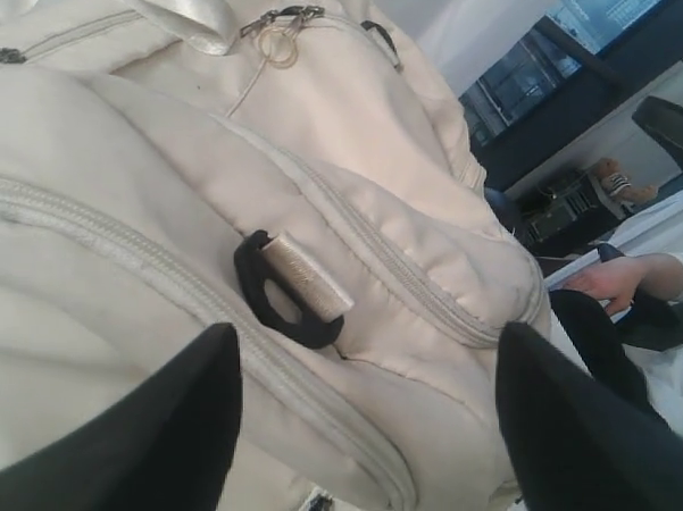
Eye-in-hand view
1. Sideways, where's the zipper at pixel (26, 204) compared to the fingertips? Report lengths in cm. Tell me briefly.
Probably 9.2 centimetres to the left.
2. How much more forward travel do the fingers need to be level with the zipper at pixel (26, 204)? Report lengths in cm. Tell me briefly.
4.2 centimetres along the approach axis.
3. How much higher or lower than the tool line is the zipper at pixel (26, 204), as seen by the wrist camera? Report lengths in cm. Tell me briefly.
Target offset 2.1 centimetres up.
